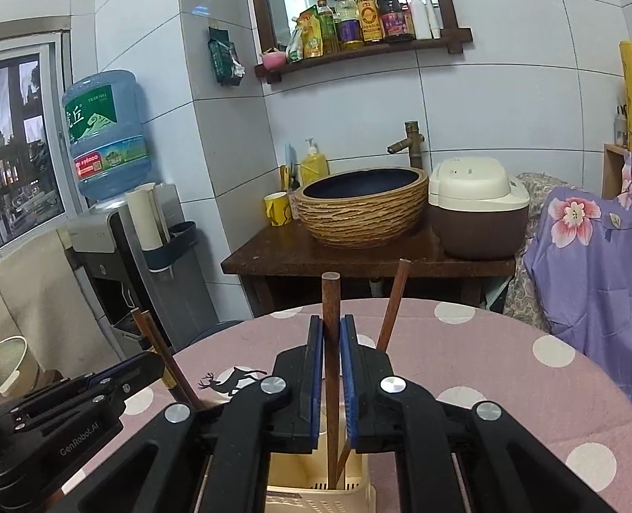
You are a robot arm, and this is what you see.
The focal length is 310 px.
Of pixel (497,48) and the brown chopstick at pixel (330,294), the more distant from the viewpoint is pixel (497,48).
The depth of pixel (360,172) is 99 cm.
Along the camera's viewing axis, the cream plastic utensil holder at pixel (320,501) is 15 cm out.
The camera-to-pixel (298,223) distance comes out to 107 cm.
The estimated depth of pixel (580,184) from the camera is 79 cm.
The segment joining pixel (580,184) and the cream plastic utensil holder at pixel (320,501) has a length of 121 cm.
